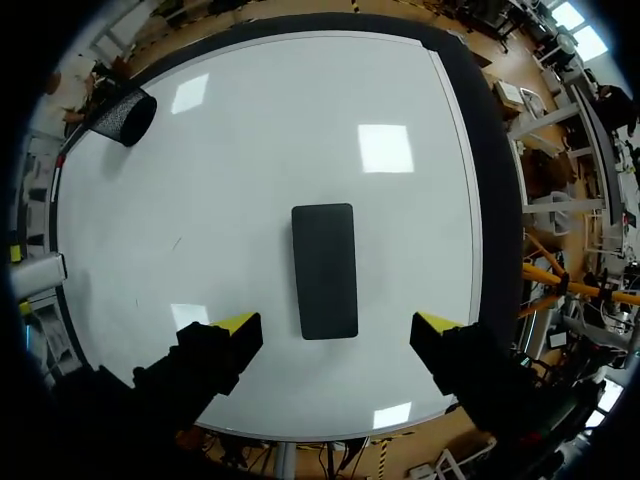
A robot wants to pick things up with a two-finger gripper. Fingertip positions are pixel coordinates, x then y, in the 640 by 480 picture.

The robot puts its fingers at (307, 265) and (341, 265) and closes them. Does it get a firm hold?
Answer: No

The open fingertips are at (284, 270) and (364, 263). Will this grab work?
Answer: Yes

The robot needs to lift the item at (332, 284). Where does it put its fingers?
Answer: [[287, 271], [362, 266]]

